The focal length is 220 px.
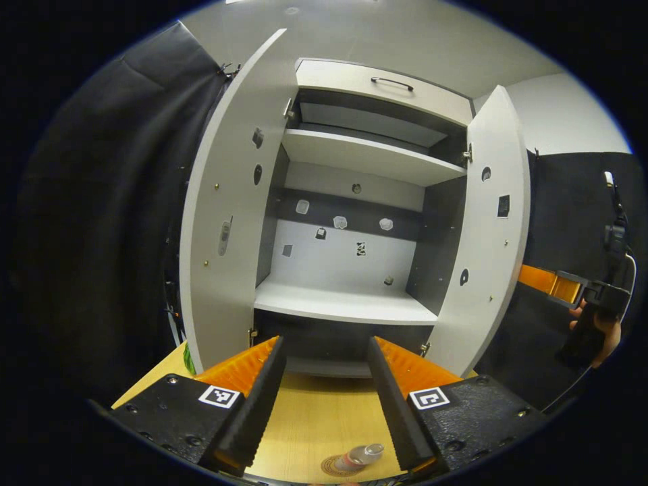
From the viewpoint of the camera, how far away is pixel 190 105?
0.512 m

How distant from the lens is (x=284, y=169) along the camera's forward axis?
62.1cm

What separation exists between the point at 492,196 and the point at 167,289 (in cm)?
107.4

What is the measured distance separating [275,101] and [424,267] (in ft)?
2.066

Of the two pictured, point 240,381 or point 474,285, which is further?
point 474,285

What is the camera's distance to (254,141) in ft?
0.918

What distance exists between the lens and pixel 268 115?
0.979ft

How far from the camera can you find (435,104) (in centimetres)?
41.0

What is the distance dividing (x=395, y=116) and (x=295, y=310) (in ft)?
2.113

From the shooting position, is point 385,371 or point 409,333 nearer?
point 385,371

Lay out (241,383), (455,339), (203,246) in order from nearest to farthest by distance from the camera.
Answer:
(241,383) → (203,246) → (455,339)

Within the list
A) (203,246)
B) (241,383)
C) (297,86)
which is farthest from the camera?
(297,86)

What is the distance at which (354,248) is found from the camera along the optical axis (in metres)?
0.720

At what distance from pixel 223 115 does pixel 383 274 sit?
699 mm

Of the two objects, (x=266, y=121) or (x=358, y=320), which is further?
(x=358, y=320)

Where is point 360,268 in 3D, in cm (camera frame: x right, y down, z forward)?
(12.6, 10.1, 72.8)

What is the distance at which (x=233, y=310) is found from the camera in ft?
1.021

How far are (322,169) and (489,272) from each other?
0.601 m

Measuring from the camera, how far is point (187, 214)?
7.00 inches

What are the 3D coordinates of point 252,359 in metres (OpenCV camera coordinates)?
(-0.043, 0.077, 0.105)

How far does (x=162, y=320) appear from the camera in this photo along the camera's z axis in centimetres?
65.1

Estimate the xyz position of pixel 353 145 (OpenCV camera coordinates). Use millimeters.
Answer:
(69, -269, 471)

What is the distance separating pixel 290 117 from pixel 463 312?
2.051ft
